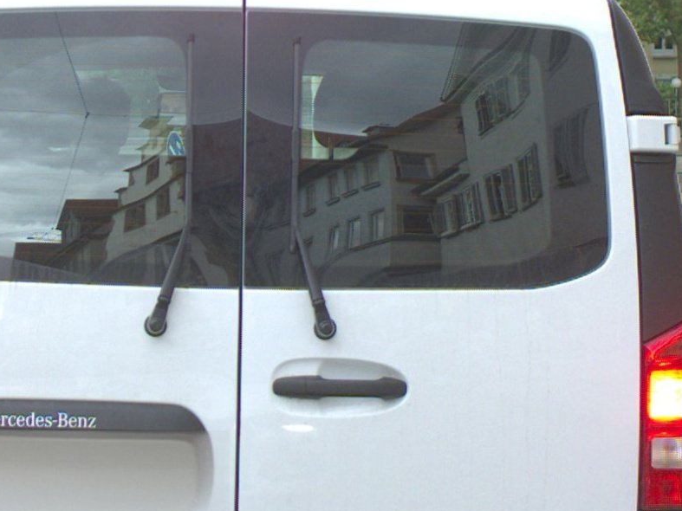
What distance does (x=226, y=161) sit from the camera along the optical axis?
18.0 feet

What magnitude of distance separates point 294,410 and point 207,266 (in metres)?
0.31

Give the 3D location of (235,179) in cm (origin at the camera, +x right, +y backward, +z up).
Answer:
(-20, -546, 14)

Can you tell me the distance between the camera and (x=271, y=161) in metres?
5.44

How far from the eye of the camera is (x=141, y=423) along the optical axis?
5427 mm

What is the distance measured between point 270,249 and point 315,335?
18 centimetres

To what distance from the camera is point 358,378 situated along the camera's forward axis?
5.46 m

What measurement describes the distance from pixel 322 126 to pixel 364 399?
507 mm

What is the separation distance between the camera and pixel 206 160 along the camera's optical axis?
5.40 metres

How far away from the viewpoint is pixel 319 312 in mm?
5424

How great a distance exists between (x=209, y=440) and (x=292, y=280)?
33 cm

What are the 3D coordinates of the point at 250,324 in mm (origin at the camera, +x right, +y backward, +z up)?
(-166, -5430, -125)

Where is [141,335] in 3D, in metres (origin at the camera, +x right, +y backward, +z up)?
(-0.36, -5.42, -0.15)

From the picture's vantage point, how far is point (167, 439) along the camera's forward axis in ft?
17.8

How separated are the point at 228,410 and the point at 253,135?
20.0 inches

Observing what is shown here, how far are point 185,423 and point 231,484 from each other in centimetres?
14

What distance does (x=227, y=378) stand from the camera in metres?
5.45

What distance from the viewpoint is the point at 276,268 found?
545 cm
